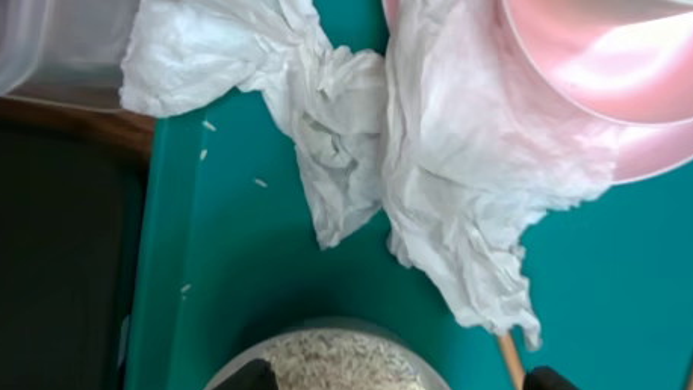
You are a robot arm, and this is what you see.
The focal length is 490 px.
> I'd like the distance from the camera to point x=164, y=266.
about 23.7 centimetres
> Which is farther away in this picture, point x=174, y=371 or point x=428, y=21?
point x=174, y=371
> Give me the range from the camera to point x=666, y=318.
about 23.3 centimetres
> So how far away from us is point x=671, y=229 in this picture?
about 22.8 centimetres
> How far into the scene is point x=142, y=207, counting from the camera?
about 24.3 centimetres
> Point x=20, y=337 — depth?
about 25.3 centimetres
